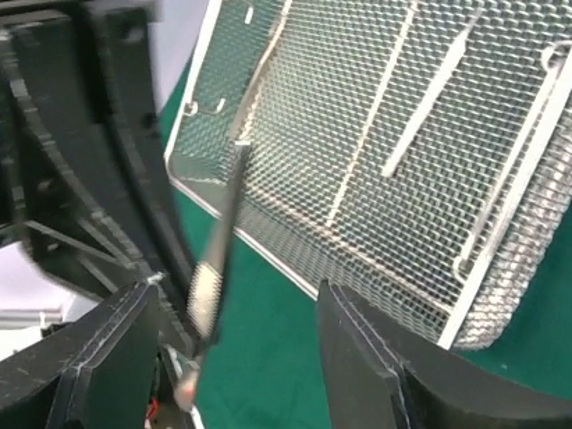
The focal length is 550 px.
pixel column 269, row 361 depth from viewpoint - 483 millimetres
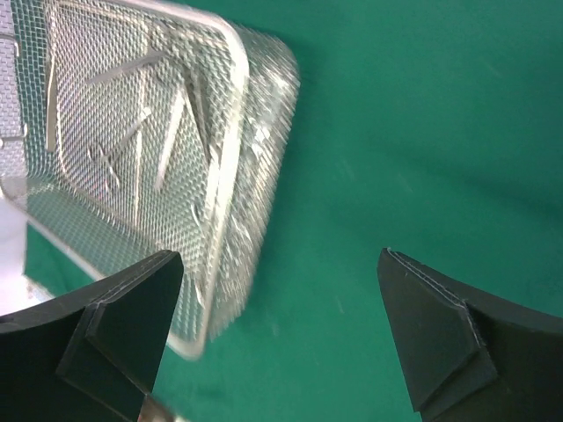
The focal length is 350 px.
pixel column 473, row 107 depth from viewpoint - 181 millimetres
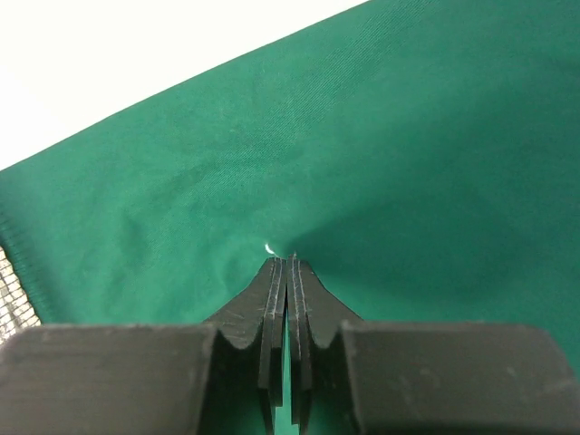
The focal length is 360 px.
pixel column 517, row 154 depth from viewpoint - 126 millimetres
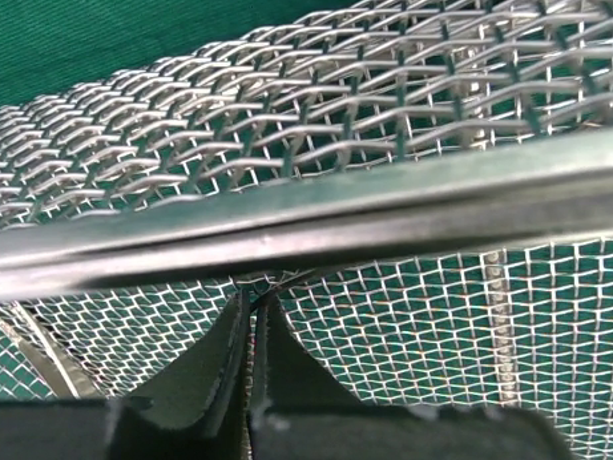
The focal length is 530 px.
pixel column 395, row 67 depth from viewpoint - 75 millimetres
